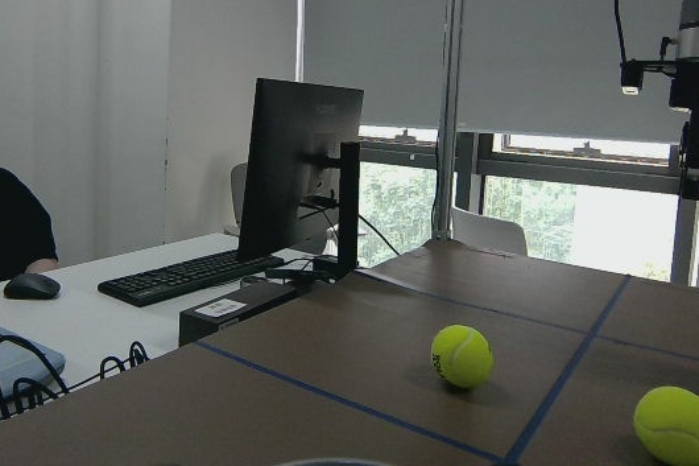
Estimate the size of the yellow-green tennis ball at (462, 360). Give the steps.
Real size ≈ 6.7 cm
Opposite edges: (462, 325), (462, 387)
Size in pixels = 387 - 325 = 62 px
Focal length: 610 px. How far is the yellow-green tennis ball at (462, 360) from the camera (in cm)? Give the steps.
Depth = focal length × real size / size in pixels = 610 × 6.7 / 62 = 65.9 cm
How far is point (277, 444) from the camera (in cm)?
56.8
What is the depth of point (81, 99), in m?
2.574
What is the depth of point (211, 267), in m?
1.433
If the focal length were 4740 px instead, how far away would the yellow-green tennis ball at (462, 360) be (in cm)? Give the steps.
Depth = focal length × real size / size in pixels = 4740 × 6.7 / 62 = 512.2 cm
